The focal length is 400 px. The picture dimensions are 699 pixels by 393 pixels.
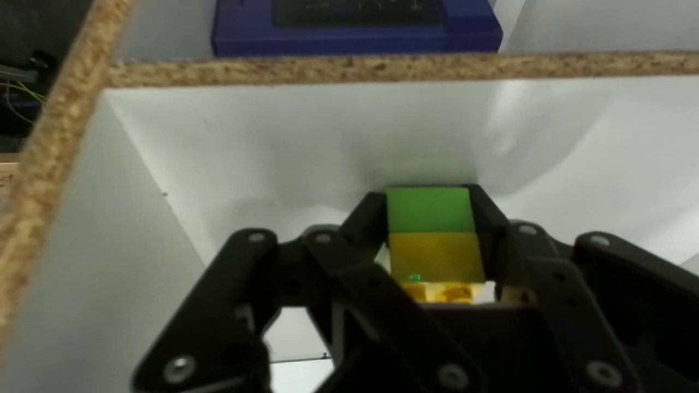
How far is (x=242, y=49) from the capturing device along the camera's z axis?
258mm

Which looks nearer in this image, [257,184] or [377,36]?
[257,184]

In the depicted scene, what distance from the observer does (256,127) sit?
0.131 meters

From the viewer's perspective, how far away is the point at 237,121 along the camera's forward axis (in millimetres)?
129

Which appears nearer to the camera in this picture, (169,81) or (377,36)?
(169,81)

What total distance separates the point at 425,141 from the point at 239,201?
75 millimetres

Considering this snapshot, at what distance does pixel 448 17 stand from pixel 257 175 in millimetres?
199

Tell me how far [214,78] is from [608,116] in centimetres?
13.0

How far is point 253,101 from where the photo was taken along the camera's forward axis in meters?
0.124

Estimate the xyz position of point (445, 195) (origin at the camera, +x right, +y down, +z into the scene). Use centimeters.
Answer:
(3.5, -0.1, 14.8)

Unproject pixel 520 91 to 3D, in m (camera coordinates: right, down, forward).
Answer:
(0.053, -0.034, 0.127)

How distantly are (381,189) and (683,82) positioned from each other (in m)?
0.104

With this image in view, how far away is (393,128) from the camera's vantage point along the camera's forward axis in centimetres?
13.5

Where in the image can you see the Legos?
[434, 235]

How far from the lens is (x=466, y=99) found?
0.421 ft

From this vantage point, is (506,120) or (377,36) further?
(377,36)

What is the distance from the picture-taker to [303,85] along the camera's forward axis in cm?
12.1

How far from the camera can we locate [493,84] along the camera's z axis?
124mm
